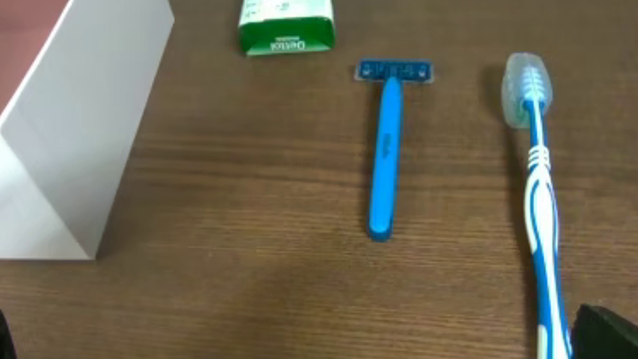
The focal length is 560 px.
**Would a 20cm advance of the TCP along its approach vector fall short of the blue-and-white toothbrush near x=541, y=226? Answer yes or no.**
No

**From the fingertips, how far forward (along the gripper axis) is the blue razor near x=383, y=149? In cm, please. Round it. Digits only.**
17

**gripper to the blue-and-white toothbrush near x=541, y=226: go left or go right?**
right

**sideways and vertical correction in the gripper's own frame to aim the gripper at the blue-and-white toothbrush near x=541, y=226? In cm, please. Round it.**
11 right and 6 down

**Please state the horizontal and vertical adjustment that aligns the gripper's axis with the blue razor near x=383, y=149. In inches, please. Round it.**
2 right and 2 down

